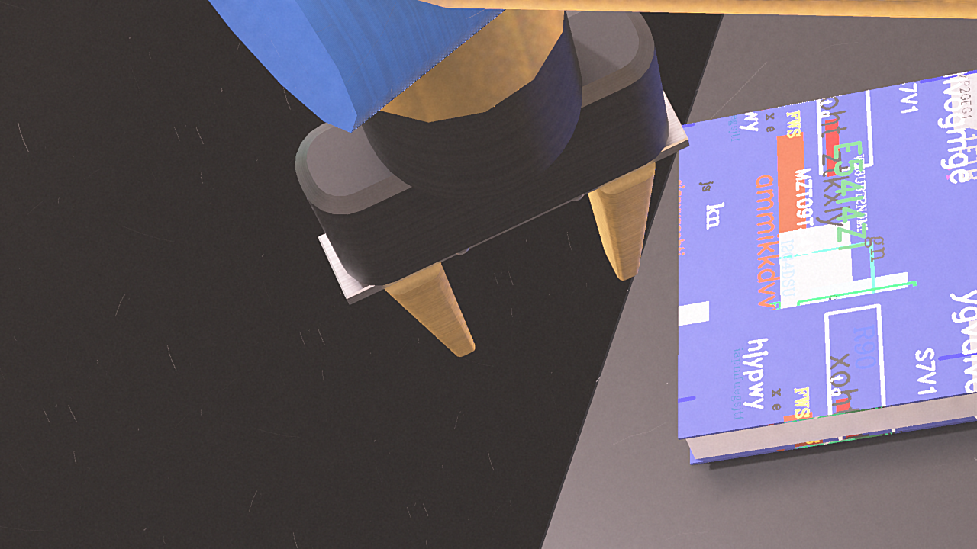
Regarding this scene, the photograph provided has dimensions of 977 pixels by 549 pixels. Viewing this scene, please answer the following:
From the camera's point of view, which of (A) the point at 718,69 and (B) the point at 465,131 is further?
(A) the point at 718,69

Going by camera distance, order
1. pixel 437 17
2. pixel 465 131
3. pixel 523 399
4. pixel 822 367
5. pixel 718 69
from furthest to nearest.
pixel 523 399, pixel 718 69, pixel 822 367, pixel 465 131, pixel 437 17

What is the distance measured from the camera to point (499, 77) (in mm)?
655

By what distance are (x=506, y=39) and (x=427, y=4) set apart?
0.06m

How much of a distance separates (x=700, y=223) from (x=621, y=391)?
71 mm

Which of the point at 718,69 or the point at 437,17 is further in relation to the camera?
the point at 718,69

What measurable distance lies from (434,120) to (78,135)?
2.483 ft

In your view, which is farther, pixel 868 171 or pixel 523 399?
pixel 523 399

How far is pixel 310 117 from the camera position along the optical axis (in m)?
1.60

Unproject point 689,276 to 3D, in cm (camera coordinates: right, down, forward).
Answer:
(7.4, 0.1, 108.3)

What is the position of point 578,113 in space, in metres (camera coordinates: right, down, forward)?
(0.022, -0.040, 0.720)

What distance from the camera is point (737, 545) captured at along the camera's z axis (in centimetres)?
102.2

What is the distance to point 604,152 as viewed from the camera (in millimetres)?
762

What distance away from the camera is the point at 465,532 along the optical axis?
180.5cm

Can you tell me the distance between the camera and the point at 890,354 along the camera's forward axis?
1.03 metres

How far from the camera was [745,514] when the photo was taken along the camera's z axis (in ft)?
3.38

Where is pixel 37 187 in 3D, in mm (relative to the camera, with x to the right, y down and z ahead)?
(-211, -41, 1371)

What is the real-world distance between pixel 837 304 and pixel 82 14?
0.49 meters

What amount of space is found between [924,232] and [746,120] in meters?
0.10

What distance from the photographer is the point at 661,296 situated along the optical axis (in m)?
1.10

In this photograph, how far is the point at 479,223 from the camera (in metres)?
0.77

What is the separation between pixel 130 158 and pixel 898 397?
0.54 metres

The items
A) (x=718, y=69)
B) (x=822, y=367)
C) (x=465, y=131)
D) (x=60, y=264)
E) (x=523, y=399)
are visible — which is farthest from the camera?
(x=523, y=399)
